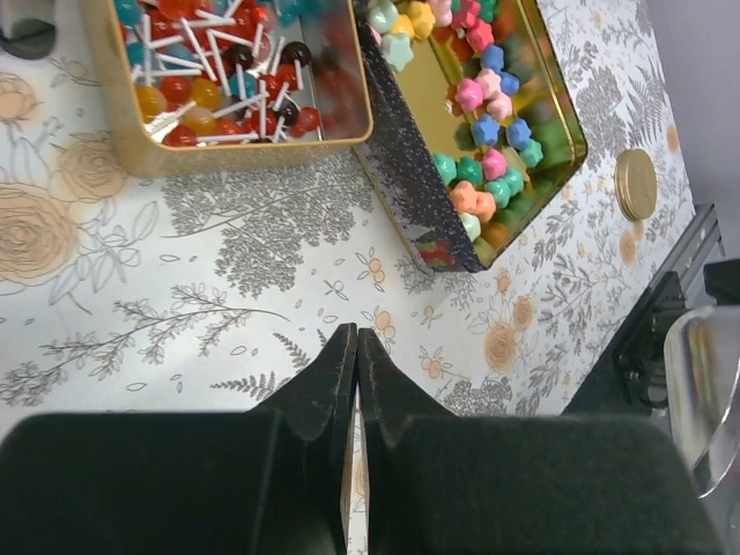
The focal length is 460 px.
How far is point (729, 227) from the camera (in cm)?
69.1
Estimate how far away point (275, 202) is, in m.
0.256
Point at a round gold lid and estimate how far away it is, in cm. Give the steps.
Pixel: (636, 178)
Opposite edges: (636, 149), (636, 220)
Apparent size = 220 - 149 = 71 px
Real size ≈ 8.1 cm
Depth = focal length * real size / apparent size = 460 * 8.1 / 71 = 52.5 cm
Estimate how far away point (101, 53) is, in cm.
19.1
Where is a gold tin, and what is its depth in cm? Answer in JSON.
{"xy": [142, 156], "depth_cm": 18.7}
